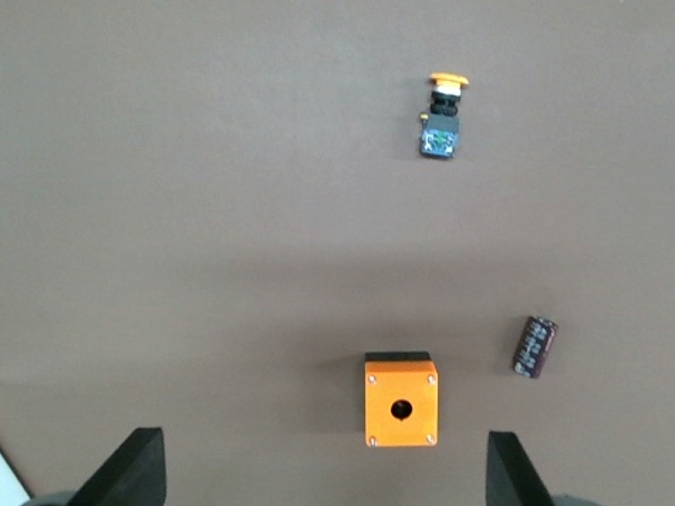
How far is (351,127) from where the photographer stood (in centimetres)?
56.1

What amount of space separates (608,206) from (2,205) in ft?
2.088

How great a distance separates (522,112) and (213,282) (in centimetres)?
36.7

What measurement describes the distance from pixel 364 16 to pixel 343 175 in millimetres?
159

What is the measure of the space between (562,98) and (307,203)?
0.929 feet

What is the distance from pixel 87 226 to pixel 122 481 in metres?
0.514

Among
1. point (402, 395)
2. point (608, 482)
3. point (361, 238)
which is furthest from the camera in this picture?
point (608, 482)

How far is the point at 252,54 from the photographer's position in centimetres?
55.2

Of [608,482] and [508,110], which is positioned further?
[608,482]

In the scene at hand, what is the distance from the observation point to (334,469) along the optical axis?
0.626 metres

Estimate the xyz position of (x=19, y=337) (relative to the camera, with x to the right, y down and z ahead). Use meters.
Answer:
(-0.344, 0.091, 0.612)

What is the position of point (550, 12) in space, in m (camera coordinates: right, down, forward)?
(0.214, -0.242, 0.534)

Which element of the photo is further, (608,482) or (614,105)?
(608,482)

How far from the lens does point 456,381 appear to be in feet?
1.979

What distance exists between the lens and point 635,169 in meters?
0.557

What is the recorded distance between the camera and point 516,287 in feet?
1.912

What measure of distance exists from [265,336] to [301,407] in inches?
3.57

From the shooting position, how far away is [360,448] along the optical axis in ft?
2.036

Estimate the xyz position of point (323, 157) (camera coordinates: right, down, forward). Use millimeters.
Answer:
(-14, -99, 567)

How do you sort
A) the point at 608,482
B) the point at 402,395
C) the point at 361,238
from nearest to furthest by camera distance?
1. the point at 402,395
2. the point at 361,238
3. the point at 608,482

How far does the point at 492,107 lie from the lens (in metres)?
0.552

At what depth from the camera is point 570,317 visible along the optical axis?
586 mm
